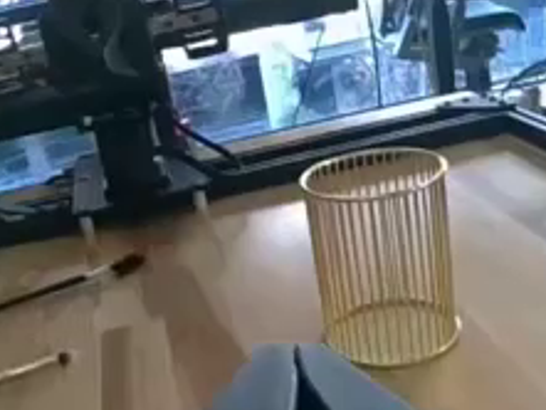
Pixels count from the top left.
Depth-wise, which is further back, the spot at pixel 105,277 or the spot at pixel 171,369?
a: the spot at pixel 171,369
b: the spot at pixel 105,277
b: the spot at pixel 105,277
Depth-wise, which is further back, the spot at pixel 310,188 or the spot at pixel 95,218?
a: the spot at pixel 310,188
b: the spot at pixel 95,218
b: the spot at pixel 95,218
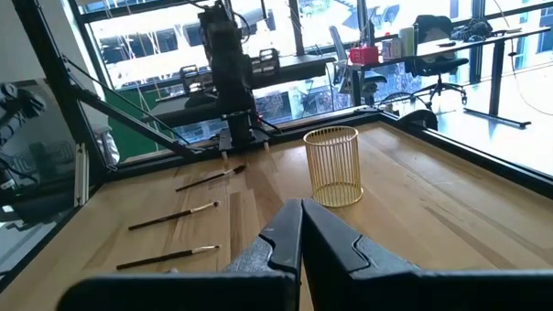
Depth-wise, which is further back, the spot at pixel 513,242 or the spot at pixel 520,45?
a: the spot at pixel 520,45
b: the spot at pixel 513,242
a: the spot at pixel 520,45
Depth-wise, which is further back, the spot at pixel 16,278 or the spot at pixel 294,269?
a: the spot at pixel 294,269
b: the spot at pixel 16,278
b: the spot at pixel 16,278
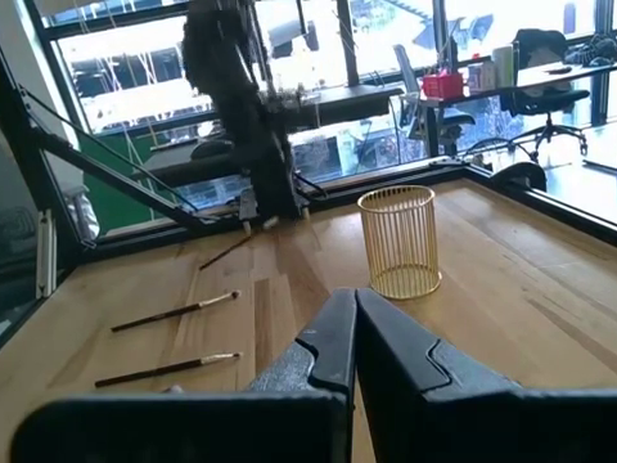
Depth-wise, which is further back, the spot at pixel 148,315 or the spot at pixel 405,179?
a: the spot at pixel 405,179
b: the spot at pixel 148,315
a: the spot at pixel 405,179
Depth-wise, which is further back, the spot at pixel 553,220 or the spot at pixel 453,36?
a: the spot at pixel 553,220
b: the spot at pixel 453,36
b: the spot at pixel 453,36
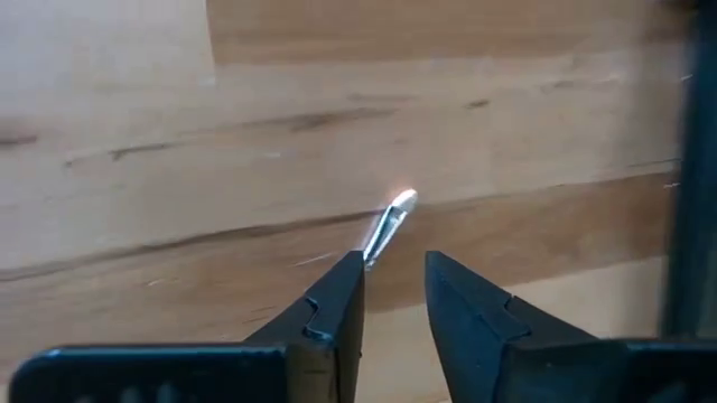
Depth-wise, which is further back, the spot at pixel 671,82 or the spot at pixel 486,24?
a: the spot at pixel 486,24
b: the spot at pixel 671,82
b: the spot at pixel 671,82
Depth-wise, which is further back, the spot at pixel 459,165 or the spot at pixel 673,146?
a: the spot at pixel 459,165
b: the spot at pixel 673,146
b: the spot at pixel 673,146
